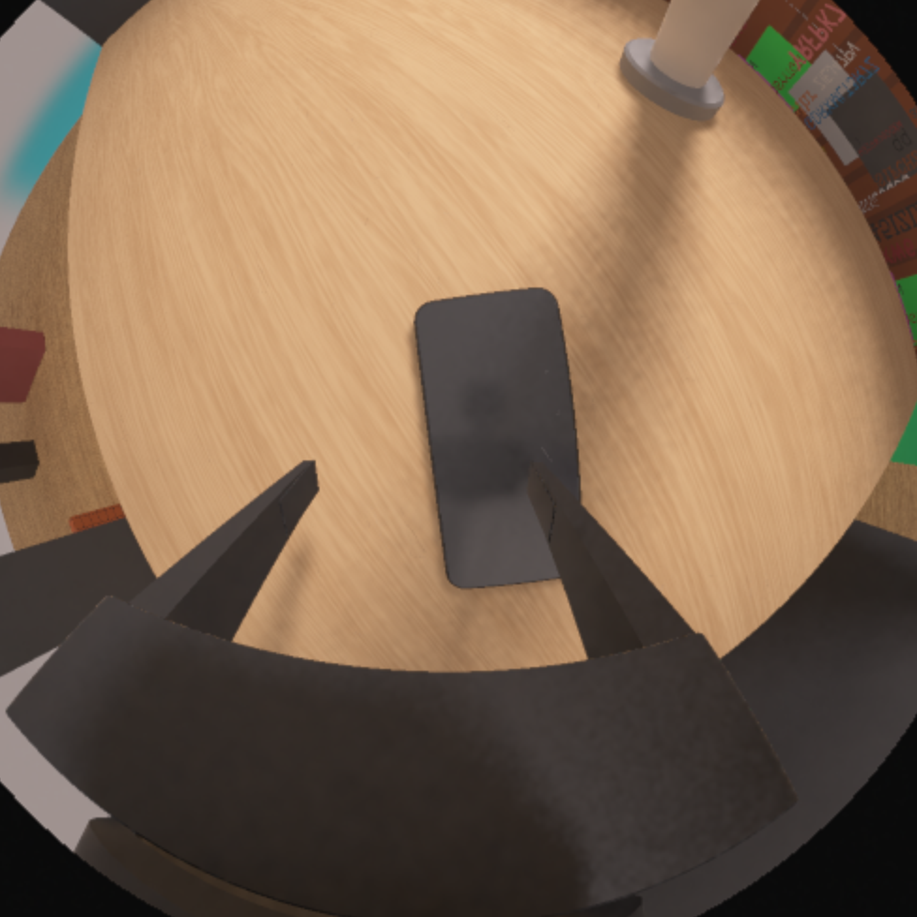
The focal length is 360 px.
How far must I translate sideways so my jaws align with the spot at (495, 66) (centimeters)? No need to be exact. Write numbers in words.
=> Five centimetres right.
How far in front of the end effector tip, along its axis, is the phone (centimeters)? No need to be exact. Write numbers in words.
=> Three centimetres.
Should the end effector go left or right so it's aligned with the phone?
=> Right.
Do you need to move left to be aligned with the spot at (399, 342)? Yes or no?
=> Yes.
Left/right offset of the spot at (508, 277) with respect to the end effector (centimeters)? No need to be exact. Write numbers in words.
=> Four centimetres right.
